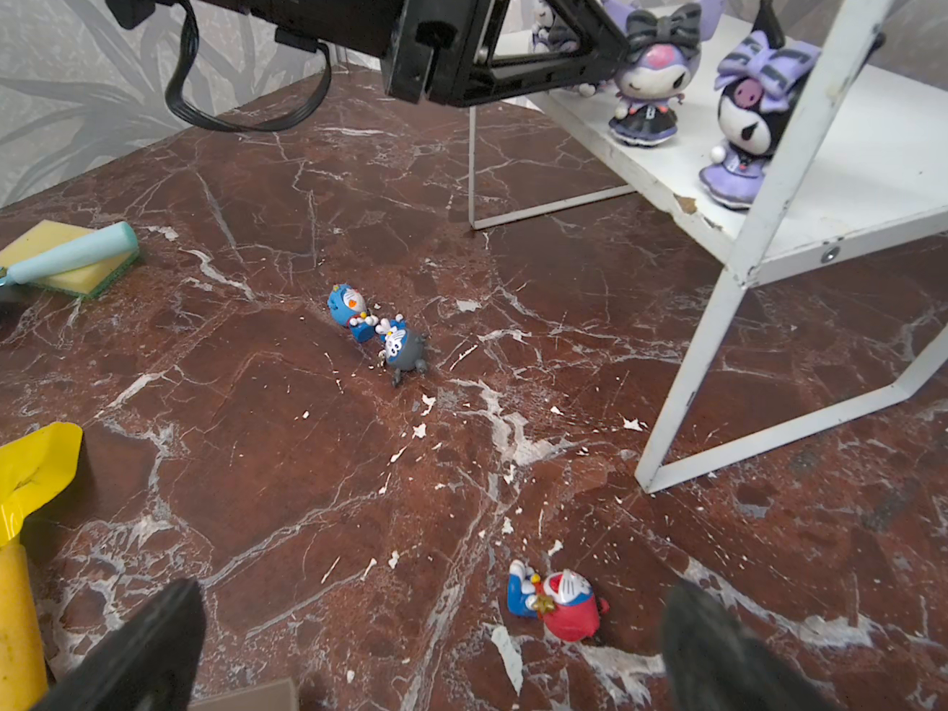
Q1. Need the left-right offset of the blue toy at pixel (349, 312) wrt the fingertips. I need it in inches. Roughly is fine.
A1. left by 2 in

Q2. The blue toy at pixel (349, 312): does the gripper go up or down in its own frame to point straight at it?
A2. down

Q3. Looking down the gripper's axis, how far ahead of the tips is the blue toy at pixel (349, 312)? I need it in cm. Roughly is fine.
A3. approximately 29 cm

